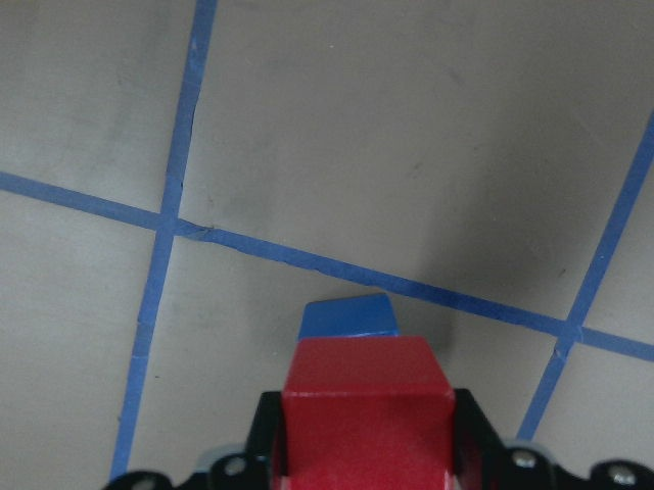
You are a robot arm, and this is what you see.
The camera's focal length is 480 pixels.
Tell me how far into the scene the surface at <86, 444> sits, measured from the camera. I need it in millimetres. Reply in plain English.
The surface at <86, 444> has a depth from the camera of 300 millimetres.
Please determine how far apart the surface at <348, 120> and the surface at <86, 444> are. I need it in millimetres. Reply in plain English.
The vector from the surface at <348, 120> to the surface at <86, 444> has a length of 258 millimetres.
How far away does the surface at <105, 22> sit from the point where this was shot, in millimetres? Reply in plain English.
The camera is separated from the surface at <105, 22> by 238 millimetres.
